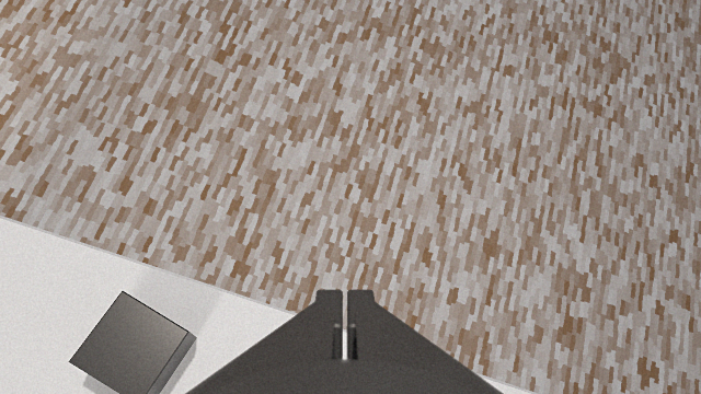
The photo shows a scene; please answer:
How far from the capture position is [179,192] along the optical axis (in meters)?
1.050

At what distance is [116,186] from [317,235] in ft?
1.321

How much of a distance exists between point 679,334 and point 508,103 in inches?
24.62

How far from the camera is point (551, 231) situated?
116.3 cm

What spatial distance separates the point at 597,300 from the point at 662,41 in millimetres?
756

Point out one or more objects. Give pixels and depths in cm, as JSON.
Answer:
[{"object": "block", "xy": [133, 348], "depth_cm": 29.5}]

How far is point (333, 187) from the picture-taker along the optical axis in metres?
1.109

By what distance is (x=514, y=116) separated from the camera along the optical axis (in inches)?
49.06

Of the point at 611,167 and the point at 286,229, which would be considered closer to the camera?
the point at 286,229

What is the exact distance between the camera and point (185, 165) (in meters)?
1.070

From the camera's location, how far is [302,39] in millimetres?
1215

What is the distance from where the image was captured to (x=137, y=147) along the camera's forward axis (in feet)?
3.495

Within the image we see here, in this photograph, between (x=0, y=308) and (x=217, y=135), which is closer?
(x=0, y=308)

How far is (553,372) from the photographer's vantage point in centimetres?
106.0

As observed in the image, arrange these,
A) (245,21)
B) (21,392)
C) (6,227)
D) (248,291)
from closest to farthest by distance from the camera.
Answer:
(21,392), (6,227), (248,291), (245,21)

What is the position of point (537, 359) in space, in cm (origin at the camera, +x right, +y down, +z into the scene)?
(37.5, 32.7, 106.3)

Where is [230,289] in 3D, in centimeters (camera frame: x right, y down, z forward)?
(-22.8, 17.6, 100.5)

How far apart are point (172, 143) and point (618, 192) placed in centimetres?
100.0
